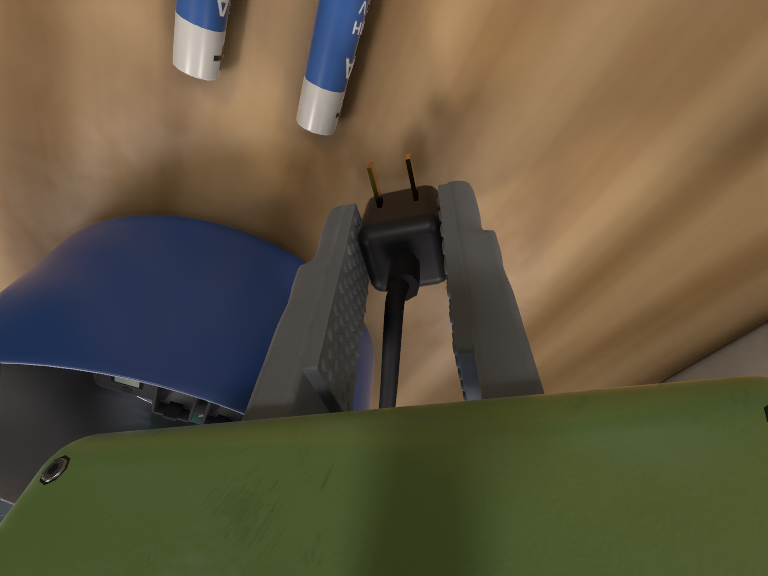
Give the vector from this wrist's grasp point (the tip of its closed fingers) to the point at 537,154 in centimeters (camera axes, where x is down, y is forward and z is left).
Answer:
(-1.9, 0.2, -5.2)

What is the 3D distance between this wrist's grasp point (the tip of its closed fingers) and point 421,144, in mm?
24

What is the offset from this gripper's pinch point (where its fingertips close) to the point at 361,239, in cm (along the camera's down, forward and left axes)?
(1.8, -2.5, 1.5)

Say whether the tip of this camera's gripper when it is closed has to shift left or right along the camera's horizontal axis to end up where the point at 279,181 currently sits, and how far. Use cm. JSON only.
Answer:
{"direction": "left", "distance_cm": 5.2}

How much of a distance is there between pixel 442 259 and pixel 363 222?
0.028 meters

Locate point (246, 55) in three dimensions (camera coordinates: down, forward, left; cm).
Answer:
(-8.0, 12.7, 4.7)

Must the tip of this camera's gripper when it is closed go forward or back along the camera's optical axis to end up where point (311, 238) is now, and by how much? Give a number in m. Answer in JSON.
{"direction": "forward", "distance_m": 0.034}

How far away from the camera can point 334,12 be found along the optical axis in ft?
0.350

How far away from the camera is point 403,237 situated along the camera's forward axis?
0.114 metres

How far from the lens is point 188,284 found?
0.141m

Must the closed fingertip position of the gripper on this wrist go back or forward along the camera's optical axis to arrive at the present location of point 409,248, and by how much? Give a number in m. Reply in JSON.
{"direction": "back", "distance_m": 0.026}

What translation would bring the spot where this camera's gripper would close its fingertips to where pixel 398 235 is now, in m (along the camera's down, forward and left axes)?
(0.017, -0.028, 0.003)

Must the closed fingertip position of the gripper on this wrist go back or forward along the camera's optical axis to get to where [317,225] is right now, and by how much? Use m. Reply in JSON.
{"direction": "forward", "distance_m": 0.029}

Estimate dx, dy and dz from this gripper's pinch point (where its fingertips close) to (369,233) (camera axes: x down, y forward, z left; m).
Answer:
(0.016, -0.026, 0.012)

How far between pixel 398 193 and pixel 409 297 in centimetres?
4.3

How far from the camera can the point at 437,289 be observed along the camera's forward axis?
0.635ft

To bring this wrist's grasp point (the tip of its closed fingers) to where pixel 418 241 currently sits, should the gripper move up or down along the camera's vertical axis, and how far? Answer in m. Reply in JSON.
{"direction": "down", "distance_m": 0.019}

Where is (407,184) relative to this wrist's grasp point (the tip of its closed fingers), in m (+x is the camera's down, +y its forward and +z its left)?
(-0.010, 0.013, -0.002)

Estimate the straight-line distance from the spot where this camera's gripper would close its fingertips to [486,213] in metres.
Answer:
0.042

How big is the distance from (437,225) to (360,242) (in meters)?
0.025
